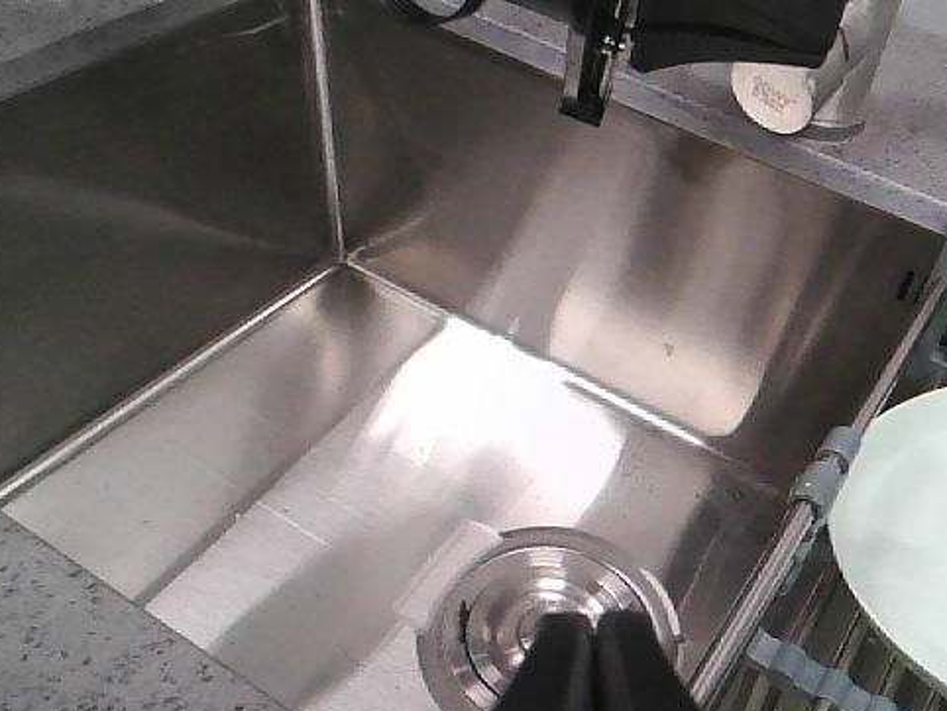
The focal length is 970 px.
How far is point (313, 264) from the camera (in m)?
0.655
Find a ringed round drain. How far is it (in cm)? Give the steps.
Pixel: (545, 570)
Edge pixels: (419, 655), (653, 579)
Apparent span = √((653 - 419)² + (655 - 579)²) = 246 px
Actual span ≈ 13.0 cm
Depth = focal length · actual span / apparent span = 970 · 13.0 / 246 = 51.3 cm
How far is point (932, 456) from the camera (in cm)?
41.1
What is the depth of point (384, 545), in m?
0.529
